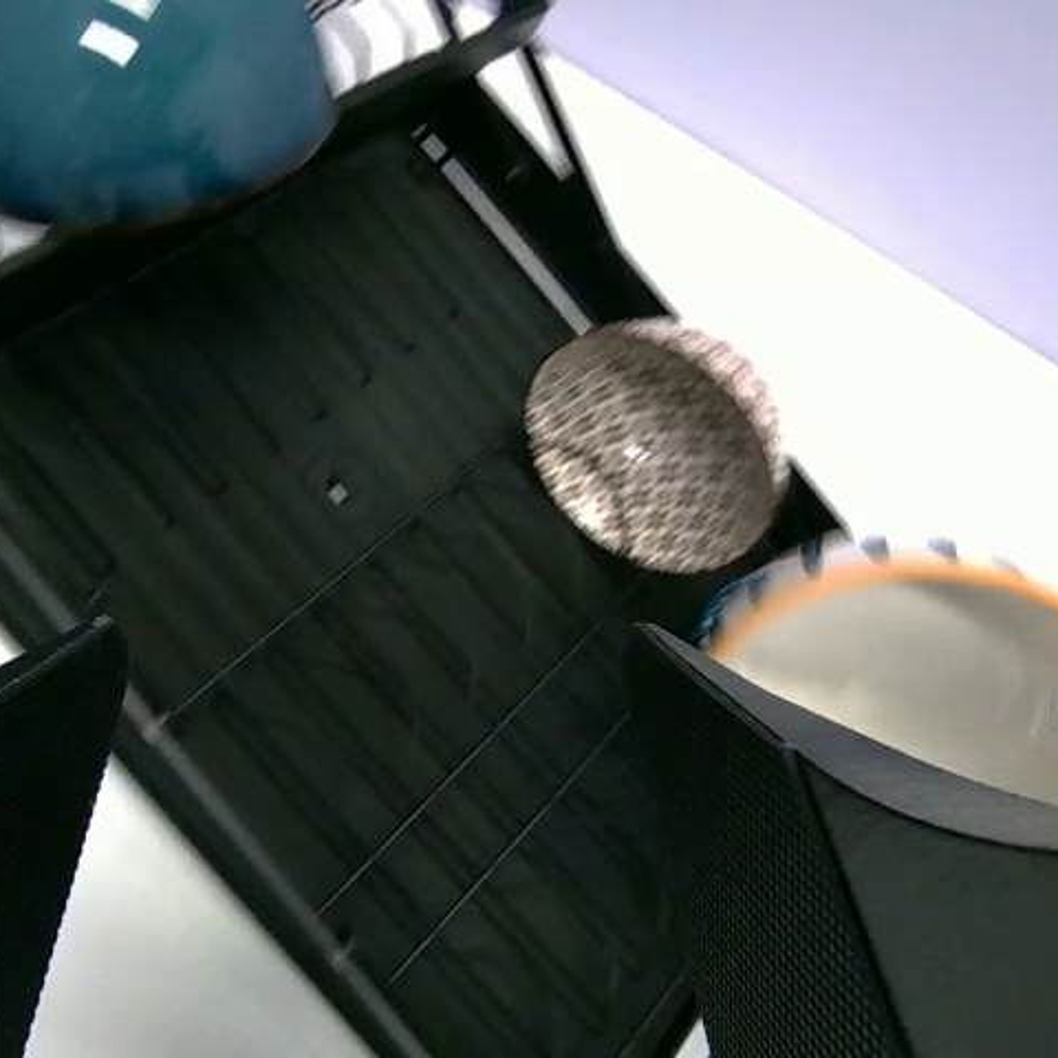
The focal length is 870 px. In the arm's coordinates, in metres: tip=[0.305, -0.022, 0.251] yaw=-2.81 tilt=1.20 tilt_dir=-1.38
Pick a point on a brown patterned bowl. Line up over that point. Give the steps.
Brown patterned bowl: pixel (653, 424)
Spot straight below the gripper: (196, 725)
Gap right in the image: about 0.190 m
Gap up in the image: about 0.142 m
Image right, in the arm's axes = (cos(yaw), sin(yaw)) = (cos(-2.81), sin(-2.81)) = (-0.946, -0.326)
Image up, in the arm's axes = (-sin(yaw), cos(yaw)) = (0.326, -0.946)
Move = gap right * image right + gap up * image up = 0.190 * (-0.946, -0.326) + 0.142 * (0.326, -0.946) = (-0.133, -0.196) m
Target = tip + move = (0.305, -0.022) + (-0.133, -0.196) = (0.172, -0.218) m
Length of the move = sqrt((-0.133)^2 + (-0.196)^2) = 0.237 m
Lined up to begin with (within 0.02 m)? 0.237 >= 0.02, so no
